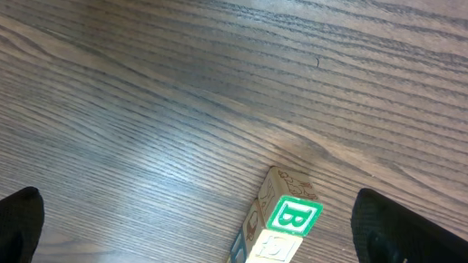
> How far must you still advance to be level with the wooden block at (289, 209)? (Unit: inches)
2.6 inches
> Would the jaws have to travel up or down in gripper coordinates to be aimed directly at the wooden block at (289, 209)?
down
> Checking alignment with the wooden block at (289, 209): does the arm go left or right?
right
